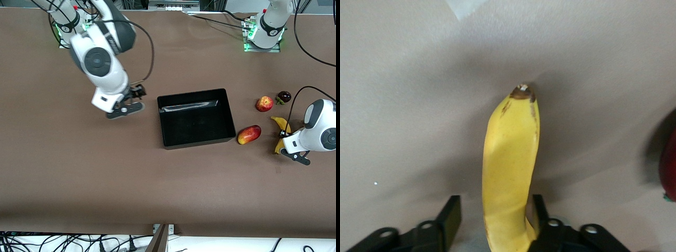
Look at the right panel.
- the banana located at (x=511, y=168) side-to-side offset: 12 millimeters to the right
